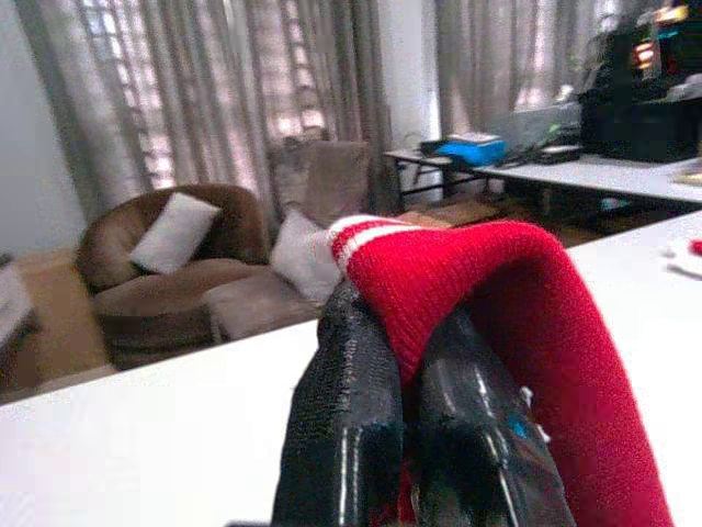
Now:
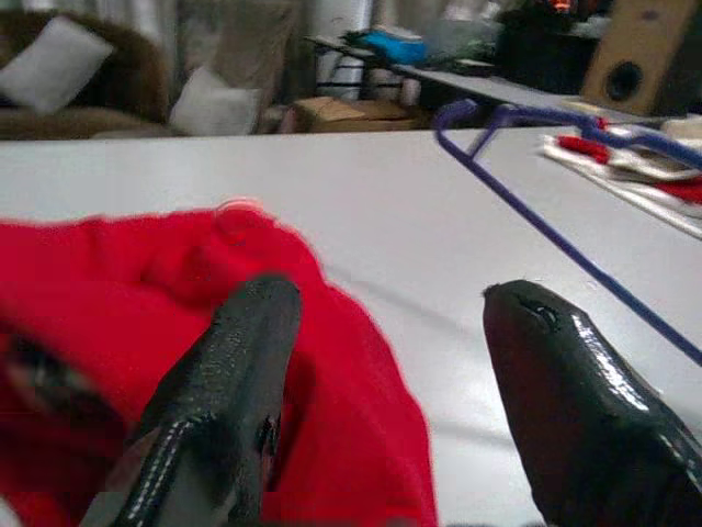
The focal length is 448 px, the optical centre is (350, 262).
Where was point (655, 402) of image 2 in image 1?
on the gripper
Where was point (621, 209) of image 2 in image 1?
out of view
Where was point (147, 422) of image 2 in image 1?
on the gripper
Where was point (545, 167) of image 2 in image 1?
[680, 278]
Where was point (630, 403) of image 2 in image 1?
on the gripper
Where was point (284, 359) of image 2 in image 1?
on the gripper
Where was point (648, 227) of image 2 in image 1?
out of view
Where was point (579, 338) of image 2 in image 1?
on the gripper
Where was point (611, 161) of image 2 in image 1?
out of view
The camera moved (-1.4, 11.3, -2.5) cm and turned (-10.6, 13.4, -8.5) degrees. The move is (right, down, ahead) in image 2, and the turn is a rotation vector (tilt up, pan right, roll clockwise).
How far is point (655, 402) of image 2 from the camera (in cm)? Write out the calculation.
In image 1: it moves with the camera, so can't triangulate
Depth: about 6.1 cm
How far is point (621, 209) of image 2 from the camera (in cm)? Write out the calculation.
In image 1: out of view, so can't triangulate
Depth: about 59.9 cm
